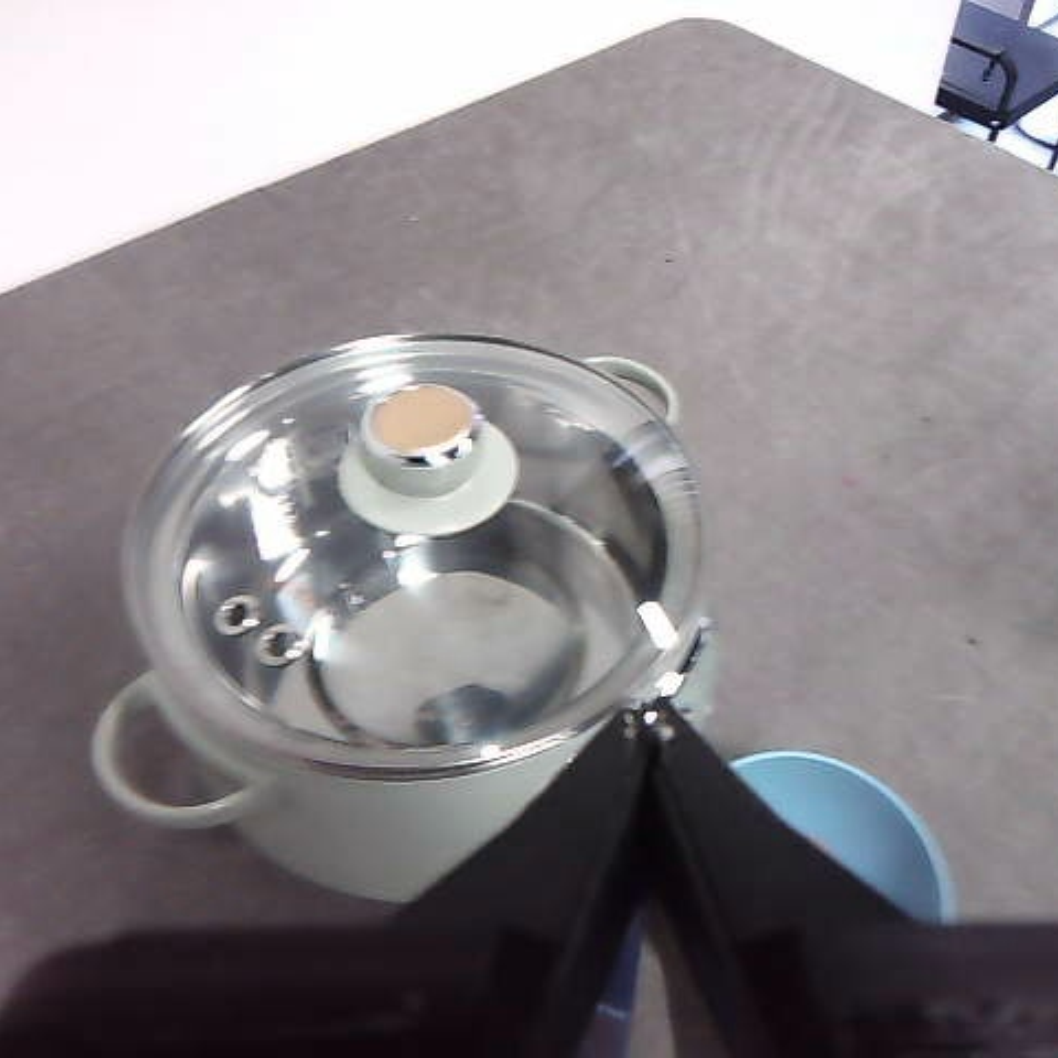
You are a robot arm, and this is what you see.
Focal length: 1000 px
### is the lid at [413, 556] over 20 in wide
No.

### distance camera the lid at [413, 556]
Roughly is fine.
That's 20 in.

